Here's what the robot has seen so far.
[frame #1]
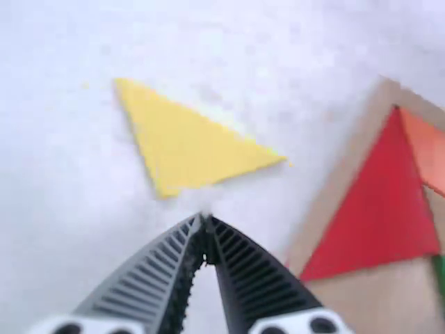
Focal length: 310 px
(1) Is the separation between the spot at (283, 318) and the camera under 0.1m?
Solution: yes
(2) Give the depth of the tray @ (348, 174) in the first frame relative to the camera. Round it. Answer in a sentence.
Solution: That's 0.16m.
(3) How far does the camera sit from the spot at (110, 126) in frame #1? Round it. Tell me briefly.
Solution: About 0.17m.
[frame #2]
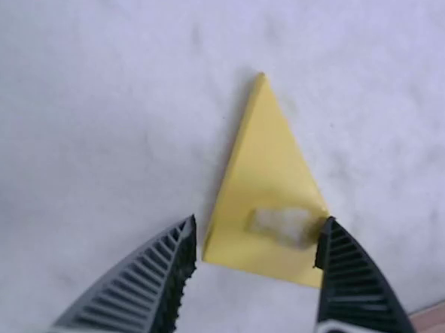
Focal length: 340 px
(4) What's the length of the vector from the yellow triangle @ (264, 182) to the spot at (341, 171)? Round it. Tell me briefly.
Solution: Approximately 0.03m.
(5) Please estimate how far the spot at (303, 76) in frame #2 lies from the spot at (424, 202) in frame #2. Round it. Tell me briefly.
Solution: Around 0.07m.
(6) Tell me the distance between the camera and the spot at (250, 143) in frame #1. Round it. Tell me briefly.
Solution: 0.16m, roughly.
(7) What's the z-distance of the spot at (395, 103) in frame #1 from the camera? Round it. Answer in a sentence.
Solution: The depth is 0.15m.
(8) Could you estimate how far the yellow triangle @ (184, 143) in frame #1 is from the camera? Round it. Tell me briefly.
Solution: Looks like 0.16m.
